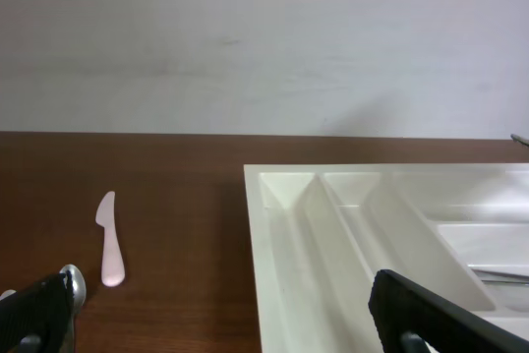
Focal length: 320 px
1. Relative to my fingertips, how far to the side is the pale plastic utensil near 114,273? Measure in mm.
left 105
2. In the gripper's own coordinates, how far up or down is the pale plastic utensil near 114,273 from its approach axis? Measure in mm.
down 147
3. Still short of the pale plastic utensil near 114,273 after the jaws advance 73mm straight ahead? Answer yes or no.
Yes
